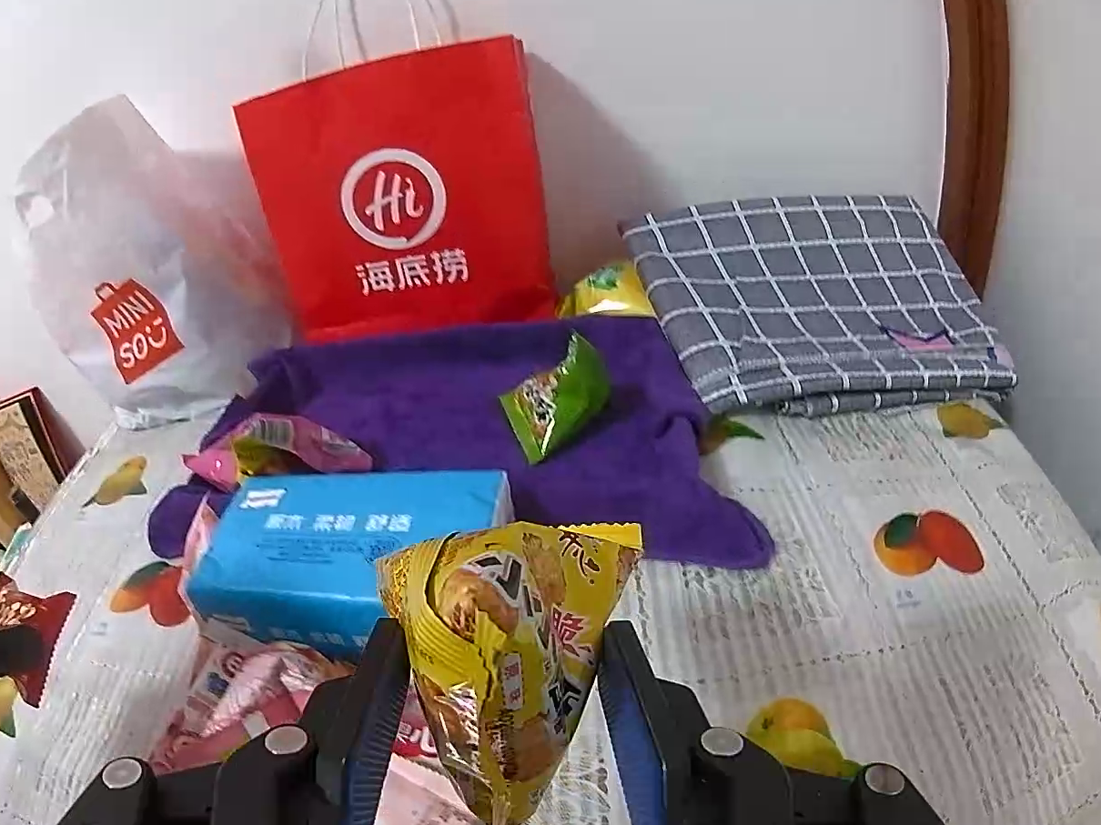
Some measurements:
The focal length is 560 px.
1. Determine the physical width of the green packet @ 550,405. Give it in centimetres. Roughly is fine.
5 cm
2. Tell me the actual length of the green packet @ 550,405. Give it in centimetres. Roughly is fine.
8 cm
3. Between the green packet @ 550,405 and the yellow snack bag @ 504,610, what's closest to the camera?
the yellow snack bag
